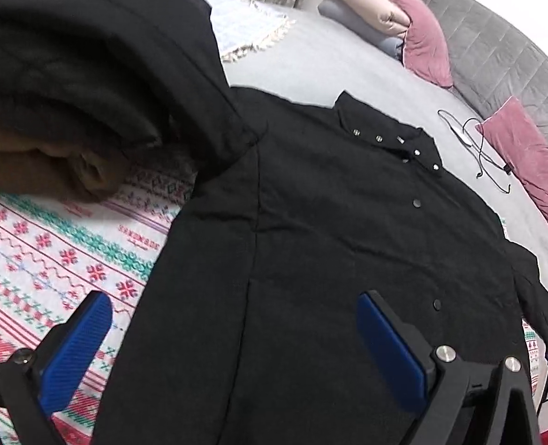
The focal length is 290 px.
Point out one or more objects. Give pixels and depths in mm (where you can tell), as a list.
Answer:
- patterned blanket (46, 255): 157 mm
- black cable (479, 154)
- grey headboard (515, 58)
- large black button-up garment (337, 222): 265 mm

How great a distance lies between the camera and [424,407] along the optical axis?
61mm

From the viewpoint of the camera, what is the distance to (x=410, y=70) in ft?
4.052

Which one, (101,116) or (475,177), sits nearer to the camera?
(101,116)

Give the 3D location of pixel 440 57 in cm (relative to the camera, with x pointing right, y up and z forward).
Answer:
(95.3, 87.4, 120.2)

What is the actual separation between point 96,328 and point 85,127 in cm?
13.6

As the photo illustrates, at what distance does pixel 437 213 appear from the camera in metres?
0.335

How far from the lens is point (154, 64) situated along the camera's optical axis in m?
0.157

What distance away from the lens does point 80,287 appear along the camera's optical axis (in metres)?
0.159

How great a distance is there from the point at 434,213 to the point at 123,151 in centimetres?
35.1

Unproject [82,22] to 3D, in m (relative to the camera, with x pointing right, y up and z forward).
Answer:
(-0.110, 0.122, 0.114)

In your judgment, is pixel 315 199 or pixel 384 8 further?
pixel 384 8

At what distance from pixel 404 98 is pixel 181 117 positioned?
32.44 inches

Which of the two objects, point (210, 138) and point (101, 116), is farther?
point (210, 138)

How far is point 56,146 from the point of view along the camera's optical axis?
161 millimetres

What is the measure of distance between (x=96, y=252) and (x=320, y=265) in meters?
0.176

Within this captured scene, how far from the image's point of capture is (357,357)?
0.202 meters

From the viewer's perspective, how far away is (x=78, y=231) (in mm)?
180
